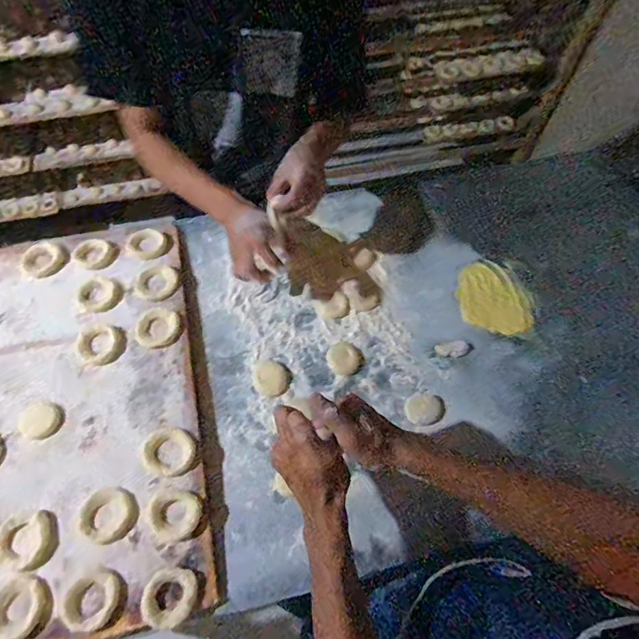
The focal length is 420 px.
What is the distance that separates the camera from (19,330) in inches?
25.43

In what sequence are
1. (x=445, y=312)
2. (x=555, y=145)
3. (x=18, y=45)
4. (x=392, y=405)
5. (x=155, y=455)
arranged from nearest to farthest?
(x=555, y=145), (x=155, y=455), (x=392, y=405), (x=445, y=312), (x=18, y=45)

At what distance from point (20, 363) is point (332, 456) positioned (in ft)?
1.636

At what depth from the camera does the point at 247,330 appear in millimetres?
683

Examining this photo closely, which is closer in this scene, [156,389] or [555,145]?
[555,145]

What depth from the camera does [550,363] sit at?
0.639m

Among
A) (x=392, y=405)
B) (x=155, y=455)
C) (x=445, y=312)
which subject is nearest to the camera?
(x=155, y=455)

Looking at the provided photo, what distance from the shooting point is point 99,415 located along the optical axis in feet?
1.932

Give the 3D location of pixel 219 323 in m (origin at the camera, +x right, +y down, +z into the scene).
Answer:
(-0.161, 0.006, 0.684)

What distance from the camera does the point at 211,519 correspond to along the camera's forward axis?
0.541 m

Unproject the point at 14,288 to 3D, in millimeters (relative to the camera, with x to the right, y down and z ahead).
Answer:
(-487, -49, 678)

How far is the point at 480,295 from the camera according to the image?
2.297 feet

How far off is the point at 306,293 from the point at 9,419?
0.462 m

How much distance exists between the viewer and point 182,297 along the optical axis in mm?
683

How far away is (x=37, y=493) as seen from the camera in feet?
1.772

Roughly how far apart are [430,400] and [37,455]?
0.545 metres

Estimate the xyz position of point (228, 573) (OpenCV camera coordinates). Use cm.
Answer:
(-11.2, 31.2, 52.2)

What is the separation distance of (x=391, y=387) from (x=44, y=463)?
1.585ft

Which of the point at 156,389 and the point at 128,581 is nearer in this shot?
the point at 128,581

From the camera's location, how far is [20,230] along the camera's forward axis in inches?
65.29

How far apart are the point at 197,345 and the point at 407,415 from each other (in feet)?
1.097

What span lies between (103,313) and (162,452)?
0.239m
